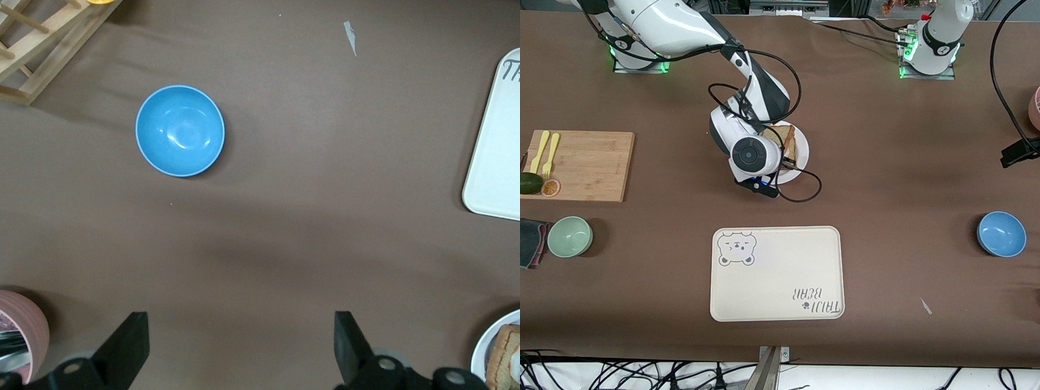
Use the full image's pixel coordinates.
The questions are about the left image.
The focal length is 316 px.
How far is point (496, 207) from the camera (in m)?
0.52
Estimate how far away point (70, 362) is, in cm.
10.5
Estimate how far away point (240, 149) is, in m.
0.52
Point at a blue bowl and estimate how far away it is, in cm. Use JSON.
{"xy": [180, 131], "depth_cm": 50.7}
